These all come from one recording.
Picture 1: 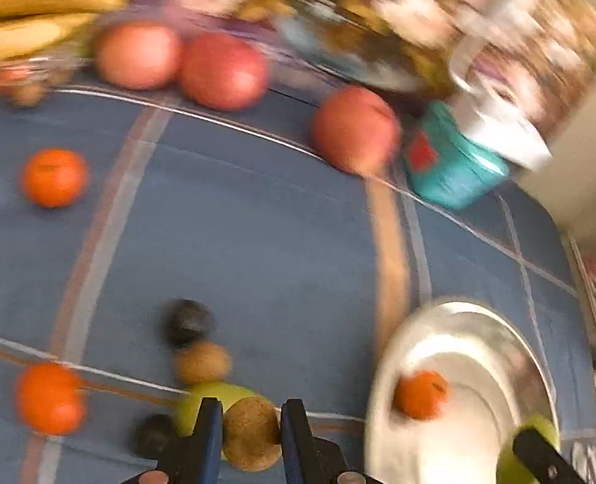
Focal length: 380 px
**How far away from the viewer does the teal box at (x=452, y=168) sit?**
About 13in.

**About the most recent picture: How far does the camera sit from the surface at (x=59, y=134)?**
About 9in.

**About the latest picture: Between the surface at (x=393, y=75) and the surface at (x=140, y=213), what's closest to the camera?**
The surface at (x=140, y=213).

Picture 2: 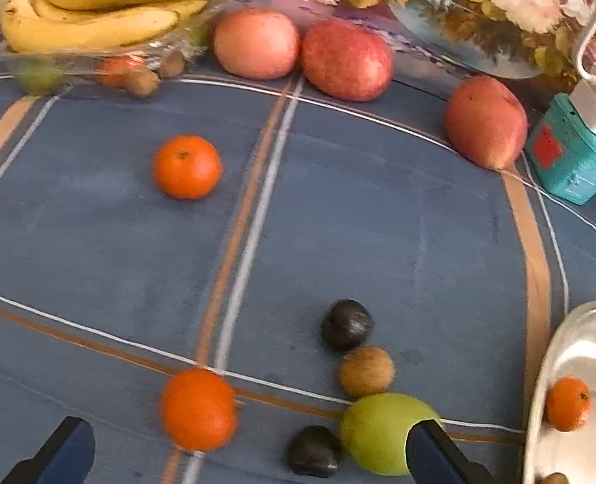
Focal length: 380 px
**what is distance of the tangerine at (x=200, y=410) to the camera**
About 5in.

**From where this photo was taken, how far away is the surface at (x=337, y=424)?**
About 7in.

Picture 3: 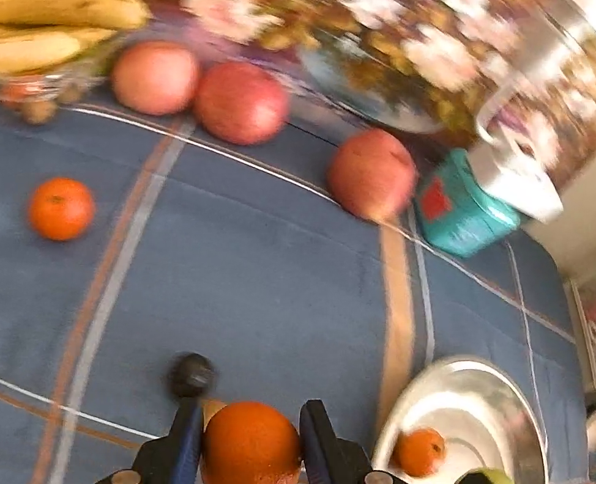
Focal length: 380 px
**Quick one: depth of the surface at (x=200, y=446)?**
About 4in.

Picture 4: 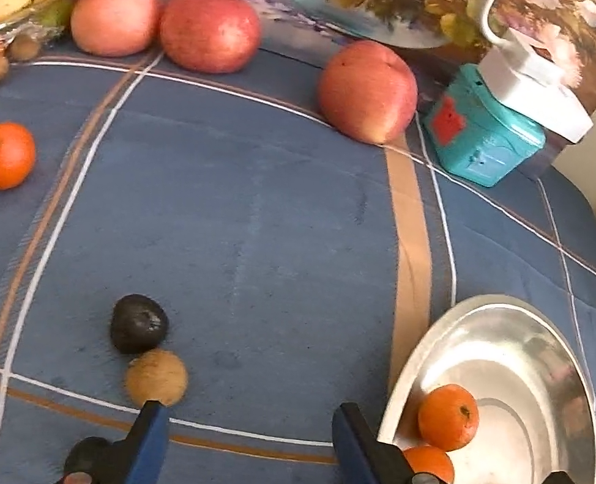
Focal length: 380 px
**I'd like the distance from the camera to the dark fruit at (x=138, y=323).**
About 6in.

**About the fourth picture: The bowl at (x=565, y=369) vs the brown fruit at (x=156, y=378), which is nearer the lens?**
The brown fruit.

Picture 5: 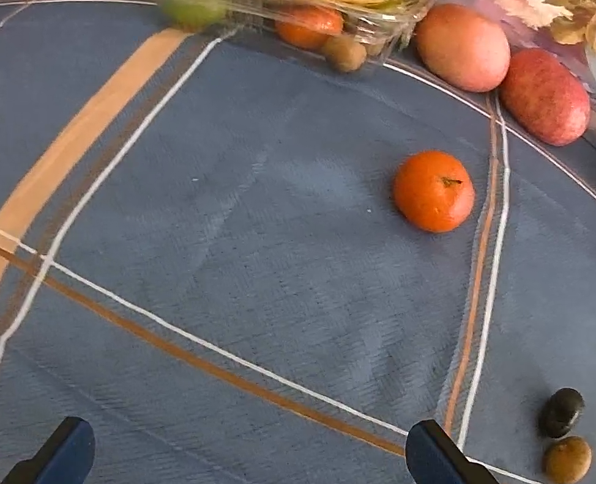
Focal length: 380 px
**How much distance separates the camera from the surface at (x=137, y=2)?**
About 10in.

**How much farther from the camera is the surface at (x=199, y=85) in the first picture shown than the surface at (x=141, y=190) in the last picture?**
5in.

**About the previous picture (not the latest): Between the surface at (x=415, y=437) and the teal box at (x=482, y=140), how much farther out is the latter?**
About 4in.

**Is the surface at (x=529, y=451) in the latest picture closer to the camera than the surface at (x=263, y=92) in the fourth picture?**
Yes.

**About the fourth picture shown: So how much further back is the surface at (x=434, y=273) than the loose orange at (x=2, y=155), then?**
About 3in.

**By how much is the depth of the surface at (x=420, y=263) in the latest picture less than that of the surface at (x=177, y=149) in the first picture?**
4in.

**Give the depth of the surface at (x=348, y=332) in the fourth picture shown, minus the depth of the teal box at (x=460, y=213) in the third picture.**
-6in.

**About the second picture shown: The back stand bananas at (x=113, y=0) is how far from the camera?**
About 9in.

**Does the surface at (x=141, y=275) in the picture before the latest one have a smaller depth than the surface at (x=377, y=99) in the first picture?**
Yes.

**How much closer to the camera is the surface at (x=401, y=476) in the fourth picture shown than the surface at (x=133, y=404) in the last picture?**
2in.

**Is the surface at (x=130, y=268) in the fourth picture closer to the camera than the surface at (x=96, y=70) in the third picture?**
Yes.

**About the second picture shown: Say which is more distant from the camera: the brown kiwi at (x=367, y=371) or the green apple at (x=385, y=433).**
The brown kiwi.

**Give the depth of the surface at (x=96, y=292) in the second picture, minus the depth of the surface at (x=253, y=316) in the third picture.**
-2in.

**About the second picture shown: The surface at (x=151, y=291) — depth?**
About 7in.

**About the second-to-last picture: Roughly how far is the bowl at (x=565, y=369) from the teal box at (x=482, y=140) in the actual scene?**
About 7in.

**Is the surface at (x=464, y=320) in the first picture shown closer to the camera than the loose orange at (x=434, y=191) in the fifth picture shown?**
No.

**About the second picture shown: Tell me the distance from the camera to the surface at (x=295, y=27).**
About 11in.

